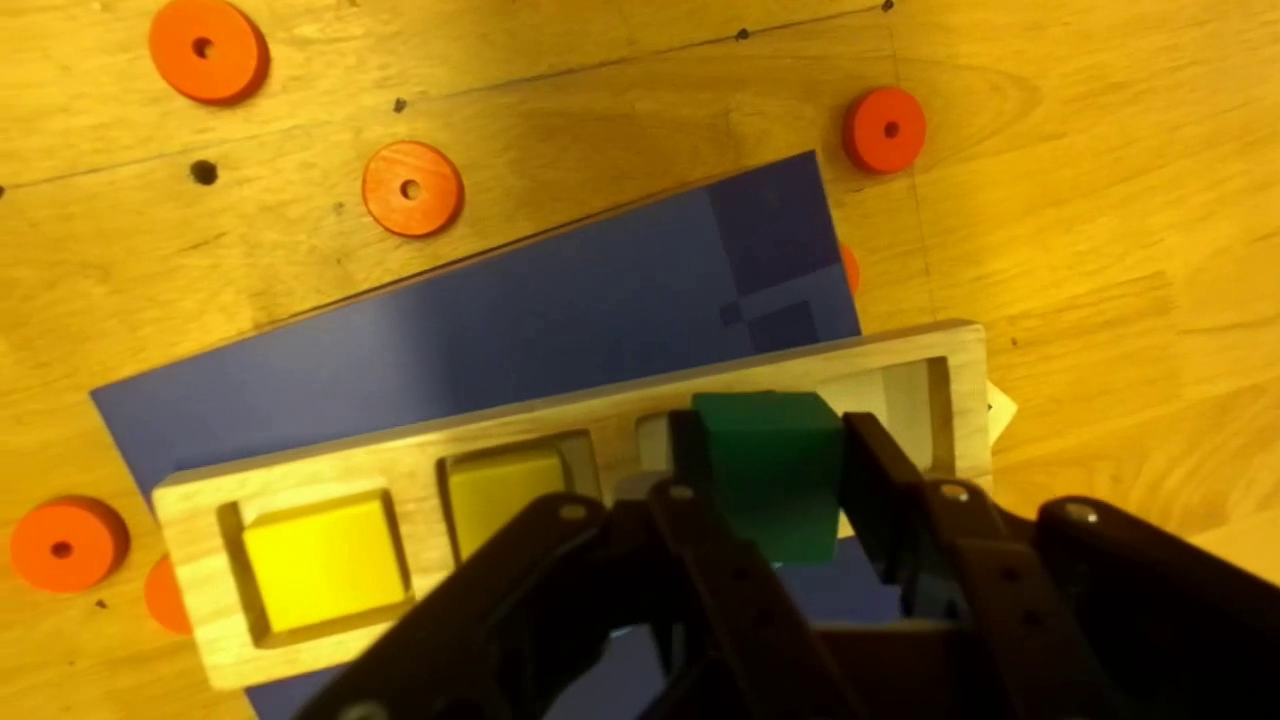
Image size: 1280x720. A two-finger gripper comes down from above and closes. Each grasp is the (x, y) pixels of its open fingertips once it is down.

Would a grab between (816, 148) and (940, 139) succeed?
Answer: Yes

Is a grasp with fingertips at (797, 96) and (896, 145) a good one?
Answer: No

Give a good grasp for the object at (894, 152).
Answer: [[868, 65], [890, 197]]

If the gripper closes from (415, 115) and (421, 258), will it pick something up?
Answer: Yes

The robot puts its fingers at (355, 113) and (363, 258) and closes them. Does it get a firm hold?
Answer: No

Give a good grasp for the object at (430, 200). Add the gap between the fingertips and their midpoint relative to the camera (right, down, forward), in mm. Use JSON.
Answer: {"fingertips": [[375, 252], [448, 125]], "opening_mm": 58, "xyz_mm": [-92, -69, 291]}

